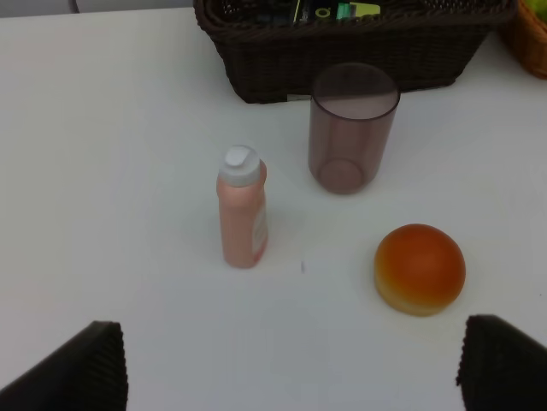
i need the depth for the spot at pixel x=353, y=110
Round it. 41 cm.
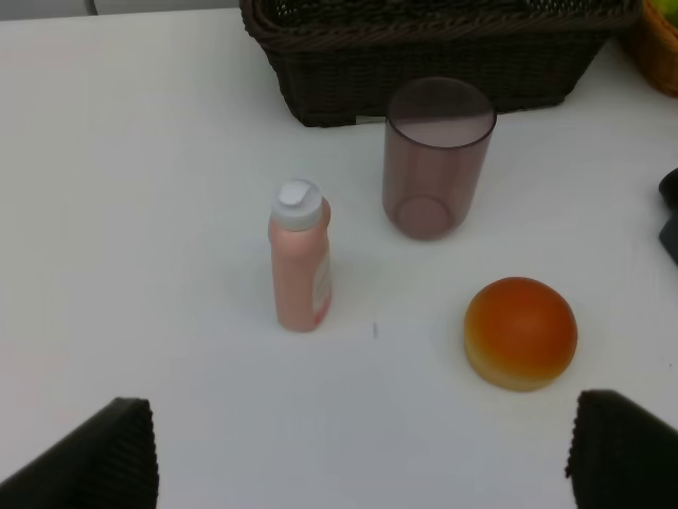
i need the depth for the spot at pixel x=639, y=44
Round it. 57 cm.
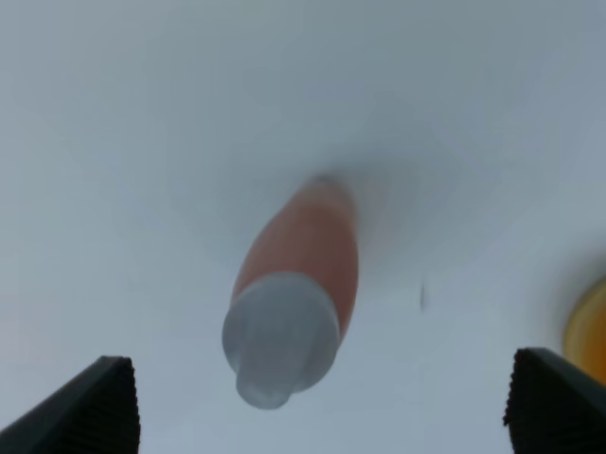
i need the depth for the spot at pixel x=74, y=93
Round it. 25 cm.
